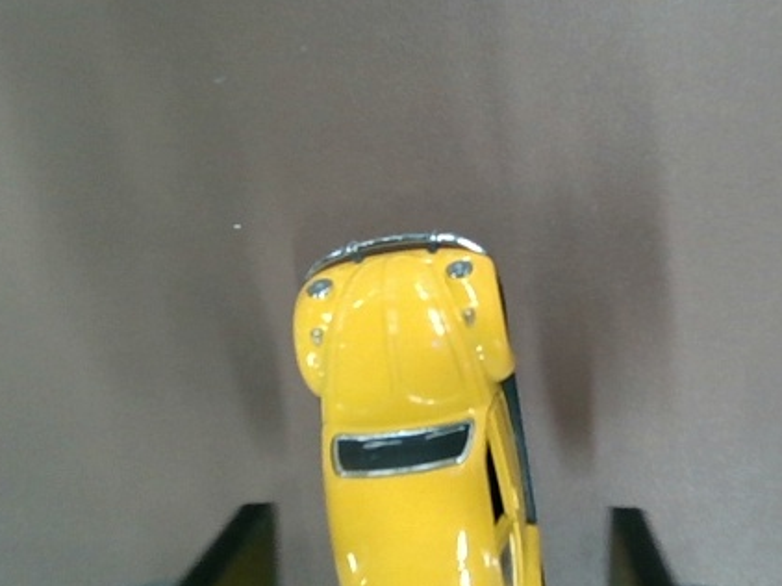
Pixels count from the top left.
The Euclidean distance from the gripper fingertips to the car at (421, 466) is 30 mm.
